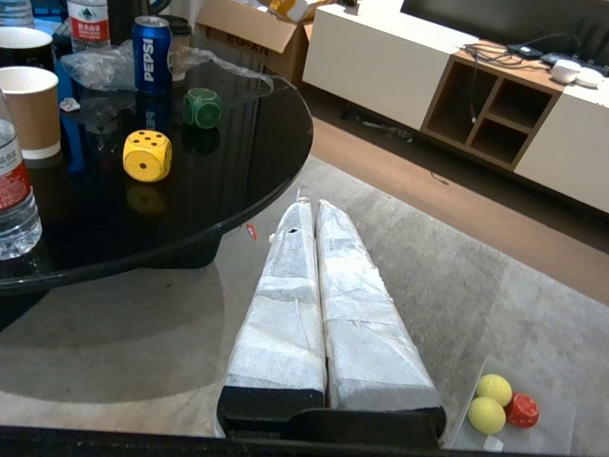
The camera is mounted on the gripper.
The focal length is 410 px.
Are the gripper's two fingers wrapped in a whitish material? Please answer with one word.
Yes
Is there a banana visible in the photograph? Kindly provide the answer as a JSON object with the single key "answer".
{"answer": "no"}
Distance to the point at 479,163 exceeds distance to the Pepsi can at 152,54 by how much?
~112.9 centimetres
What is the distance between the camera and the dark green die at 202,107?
~62.4 centimetres
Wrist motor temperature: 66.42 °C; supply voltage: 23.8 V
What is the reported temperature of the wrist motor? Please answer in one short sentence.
The wrist motor temperature is 66.42 °C.
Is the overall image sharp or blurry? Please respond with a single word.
Sharp
